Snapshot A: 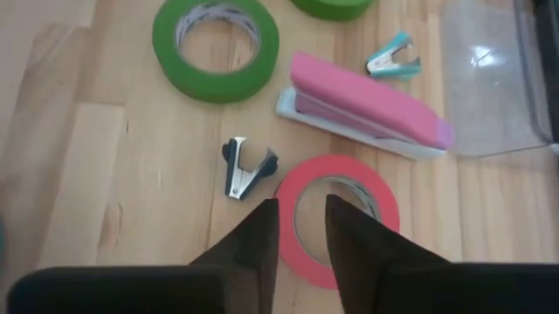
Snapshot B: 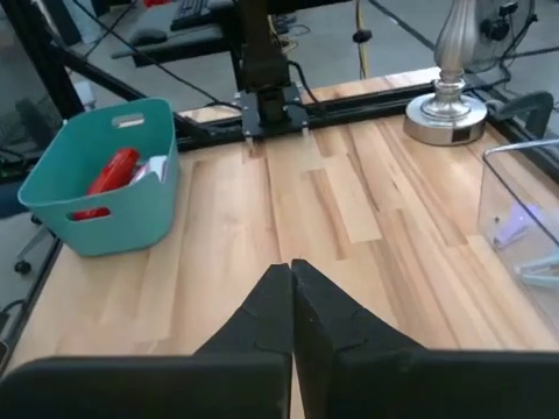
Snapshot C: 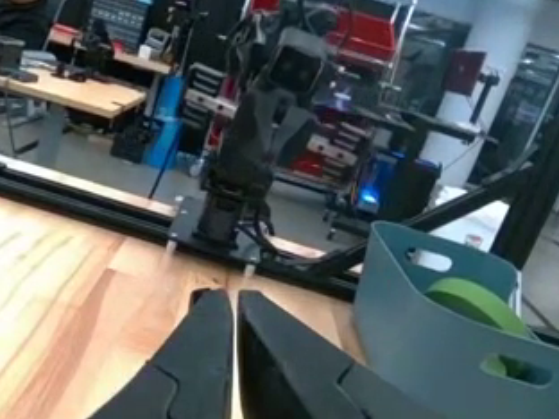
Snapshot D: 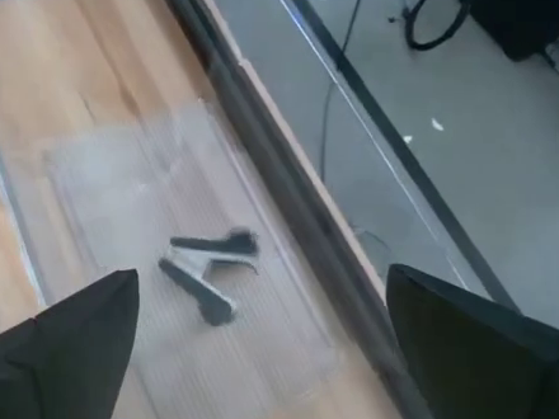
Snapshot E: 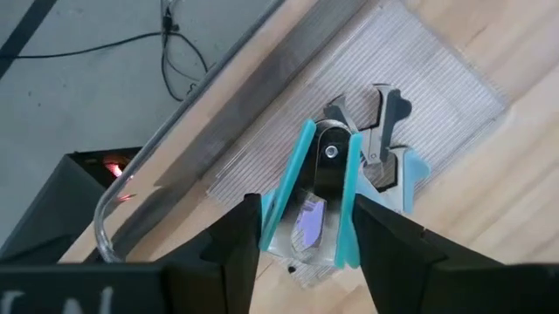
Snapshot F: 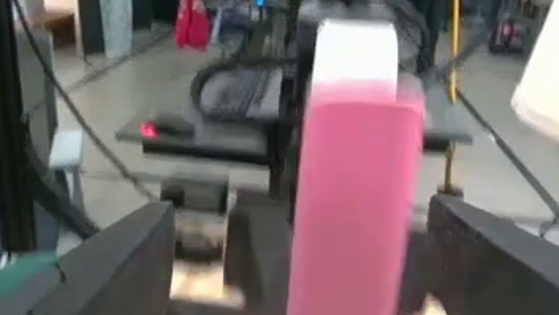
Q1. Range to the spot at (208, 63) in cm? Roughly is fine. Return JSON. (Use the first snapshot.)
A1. {"result_cm": 29}

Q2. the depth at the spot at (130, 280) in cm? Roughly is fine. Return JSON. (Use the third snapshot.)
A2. {"result_cm": 64}

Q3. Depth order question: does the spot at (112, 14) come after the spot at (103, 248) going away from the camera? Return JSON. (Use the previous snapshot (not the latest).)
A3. {"result": true}

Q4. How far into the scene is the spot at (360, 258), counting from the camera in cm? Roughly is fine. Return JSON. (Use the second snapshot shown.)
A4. {"result_cm": 48}

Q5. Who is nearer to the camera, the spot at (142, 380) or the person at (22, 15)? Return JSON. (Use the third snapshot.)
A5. {"result": "spot at (142, 380)"}

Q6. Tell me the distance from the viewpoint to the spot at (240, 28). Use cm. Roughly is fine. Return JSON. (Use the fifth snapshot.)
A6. {"result_cm": 105}

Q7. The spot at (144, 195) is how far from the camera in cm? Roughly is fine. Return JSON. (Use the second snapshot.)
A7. {"result_cm": 48}

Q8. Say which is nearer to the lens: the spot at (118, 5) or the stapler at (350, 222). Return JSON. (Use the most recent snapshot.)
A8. {"result": "stapler at (350, 222)"}

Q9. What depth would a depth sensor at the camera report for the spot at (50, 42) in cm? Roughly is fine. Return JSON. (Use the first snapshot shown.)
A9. {"result_cm": 27}

